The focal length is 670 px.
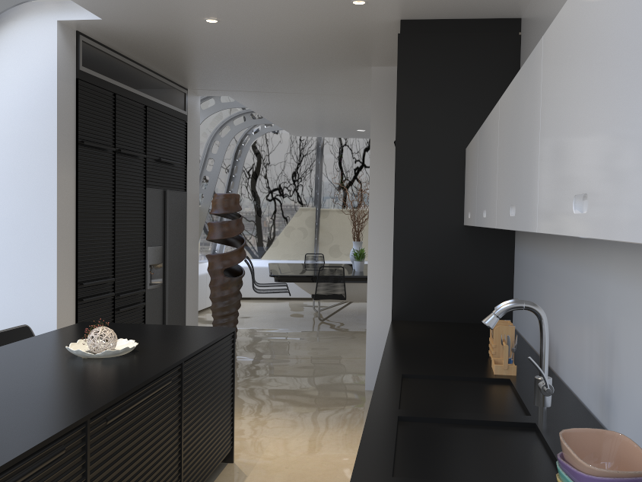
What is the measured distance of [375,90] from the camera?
6.00 meters

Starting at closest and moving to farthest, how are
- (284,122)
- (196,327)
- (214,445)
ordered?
(214,445) < (196,327) < (284,122)

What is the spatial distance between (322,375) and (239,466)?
2.50 meters

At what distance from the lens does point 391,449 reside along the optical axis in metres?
2.02

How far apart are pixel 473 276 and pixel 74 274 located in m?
2.94

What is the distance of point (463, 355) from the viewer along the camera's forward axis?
3436mm

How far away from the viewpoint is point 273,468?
13.6 ft

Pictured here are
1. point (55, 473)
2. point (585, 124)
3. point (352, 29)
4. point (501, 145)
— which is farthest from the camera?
point (352, 29)

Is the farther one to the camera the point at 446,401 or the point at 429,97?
the point at 429,97

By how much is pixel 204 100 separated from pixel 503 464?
8098mm

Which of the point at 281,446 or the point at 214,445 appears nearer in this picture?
the point at 214,445

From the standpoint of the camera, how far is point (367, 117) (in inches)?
355

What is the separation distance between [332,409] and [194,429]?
215 centimetres

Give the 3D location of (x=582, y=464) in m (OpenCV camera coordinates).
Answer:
(0.57, 0.48, 1.44)

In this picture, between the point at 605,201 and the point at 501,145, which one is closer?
the point at 605,201

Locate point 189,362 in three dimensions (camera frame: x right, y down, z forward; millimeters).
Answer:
(-658, 608, 3404)

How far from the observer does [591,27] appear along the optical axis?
1.25 meters

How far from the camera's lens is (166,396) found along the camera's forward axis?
3101mm

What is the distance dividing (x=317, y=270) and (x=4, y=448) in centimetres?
821

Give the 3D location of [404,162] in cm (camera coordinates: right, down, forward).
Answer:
(57, -53, 458)

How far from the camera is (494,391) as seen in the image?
279 cm

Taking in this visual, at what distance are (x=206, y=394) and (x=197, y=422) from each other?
0.18 meters

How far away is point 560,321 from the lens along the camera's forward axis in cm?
303
